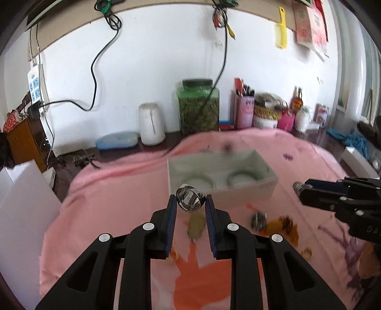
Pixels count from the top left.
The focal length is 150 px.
Query: How far does the pink cylindrical pen holder seen at x=245, y=110 lie from the point of view of this shot (inches)? Just the number.
Result: 16.5
Query: Would a ruler show the white plastic jug seen at x=151, y=123 as wider than 1 inch?
Result: yes
